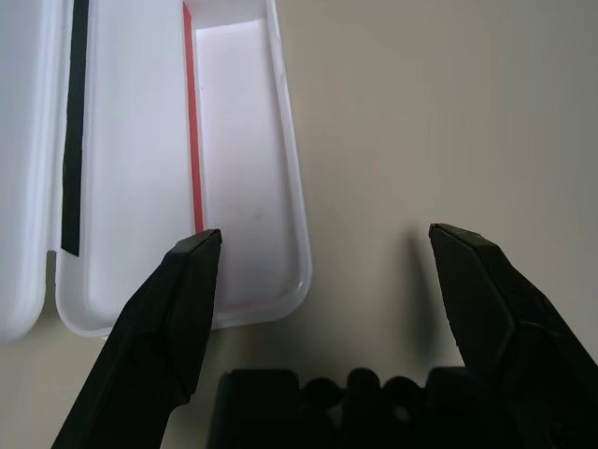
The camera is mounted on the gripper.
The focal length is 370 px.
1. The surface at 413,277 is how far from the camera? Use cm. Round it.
13
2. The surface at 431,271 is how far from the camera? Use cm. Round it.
13
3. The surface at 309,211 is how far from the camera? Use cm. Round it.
14
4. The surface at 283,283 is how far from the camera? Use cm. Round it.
13
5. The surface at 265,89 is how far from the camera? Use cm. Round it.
15
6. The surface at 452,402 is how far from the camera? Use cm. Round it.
6
